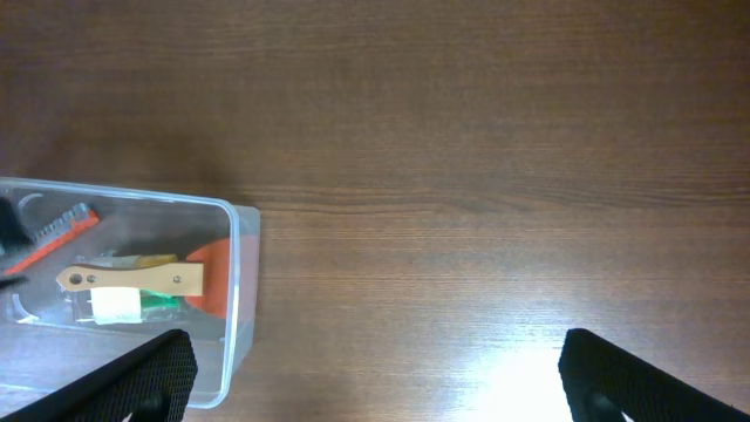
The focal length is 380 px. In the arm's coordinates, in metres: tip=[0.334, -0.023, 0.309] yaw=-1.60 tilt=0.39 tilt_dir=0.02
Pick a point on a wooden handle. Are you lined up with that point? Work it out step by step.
Wooden handle: pixel (172, 279)
Spot straight below the gripper: (378, 231)
Gap right in the picture ≈ -0.210 m
Gap up in the picture ≈ -0.047 m
Picture right, in the arm's axes = (cos(yaw), sin(yaw)) = (cos(-1.60), sin(-1.60)) = (-0.029, -1.000)
Picture up, in the arm's axes = (-sin(yaw), cos(yaw)) = (1.000, -0.029)
Move = gap right * picture right + gap up * picture up = -0.210 * (-0.029, -1.000) + (-0.047) * (1.000, -0.029) = (-0.041, 0.211) m
Goal = tip + move = (0.334, -0.023) + (-0.041, 0.211) = (0.293, 0.188) m
Distance to move = sqrt((-0.041)^2 + 0.211^2) = 0.215 m
Lined up (within 0.02 m)? 0.215 >= 0.02, so no
